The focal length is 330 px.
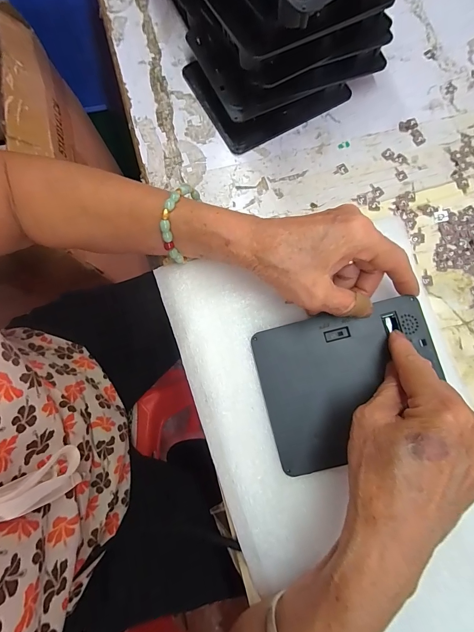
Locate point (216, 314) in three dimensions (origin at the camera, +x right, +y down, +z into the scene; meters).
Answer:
(-0.016, -0.001, 0.270)

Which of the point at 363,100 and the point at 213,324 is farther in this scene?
the point at 363,100

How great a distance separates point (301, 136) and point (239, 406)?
0.256 m

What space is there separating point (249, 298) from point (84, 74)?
75.0cm

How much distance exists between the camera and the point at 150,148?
1.021 feet

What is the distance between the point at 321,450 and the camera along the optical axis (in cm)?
24.6

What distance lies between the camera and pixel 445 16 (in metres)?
0.335

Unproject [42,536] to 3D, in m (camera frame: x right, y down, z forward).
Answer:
(-0.142, 0.162, 0.243)

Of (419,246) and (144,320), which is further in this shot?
(144,320)

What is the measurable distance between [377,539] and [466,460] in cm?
6.1

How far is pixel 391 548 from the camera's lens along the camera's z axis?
164 millimetres

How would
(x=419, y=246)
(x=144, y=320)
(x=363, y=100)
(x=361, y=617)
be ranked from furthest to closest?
(x=144, y=320), (x=363, y=100), (x=419, y=246), (x=361, y=617)

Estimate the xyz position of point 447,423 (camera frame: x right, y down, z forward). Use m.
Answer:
(0.108, 0.055, 0.167)

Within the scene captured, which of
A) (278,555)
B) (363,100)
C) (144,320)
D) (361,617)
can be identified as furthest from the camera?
(144,320)

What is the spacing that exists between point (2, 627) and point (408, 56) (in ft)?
1.828

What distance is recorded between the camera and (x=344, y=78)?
29.2cm

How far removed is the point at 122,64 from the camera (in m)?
0.330

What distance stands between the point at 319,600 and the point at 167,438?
2.114ft

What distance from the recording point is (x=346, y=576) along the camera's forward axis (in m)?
0.169

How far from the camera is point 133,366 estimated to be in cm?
54.3

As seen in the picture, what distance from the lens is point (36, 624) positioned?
0.726ft

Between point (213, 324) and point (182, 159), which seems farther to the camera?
point (182, 159)

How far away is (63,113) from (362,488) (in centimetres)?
74.6
